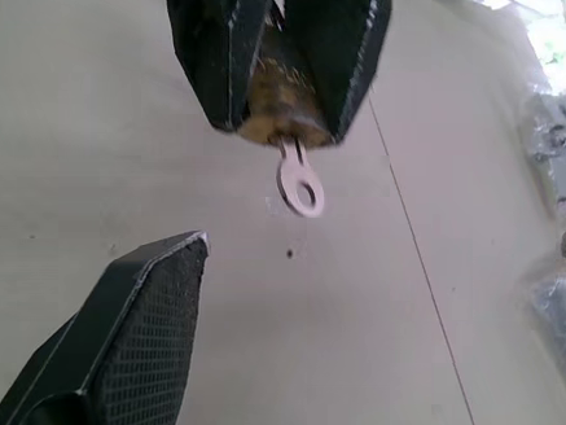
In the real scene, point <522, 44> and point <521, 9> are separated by 1.3 in, point to point.
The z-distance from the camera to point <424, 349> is 9.5 in.
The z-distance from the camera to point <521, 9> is 18.9 in.
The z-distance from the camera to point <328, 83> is 4.2 in.
